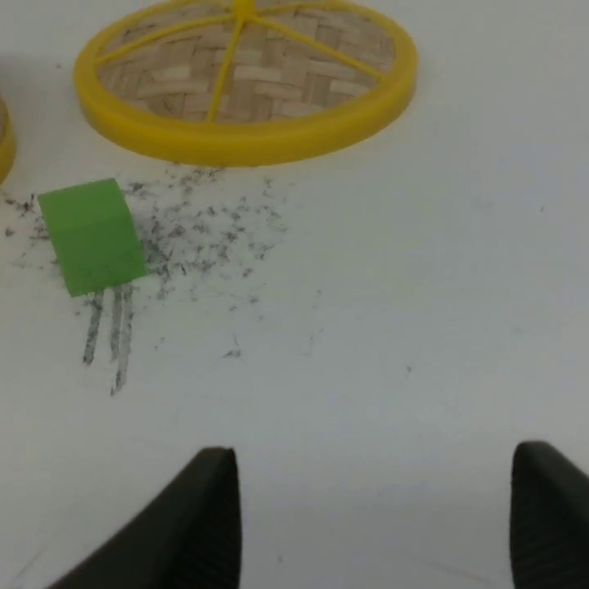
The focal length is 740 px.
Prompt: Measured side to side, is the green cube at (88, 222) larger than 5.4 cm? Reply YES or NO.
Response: NO

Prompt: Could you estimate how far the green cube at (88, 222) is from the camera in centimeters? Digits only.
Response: 32.3

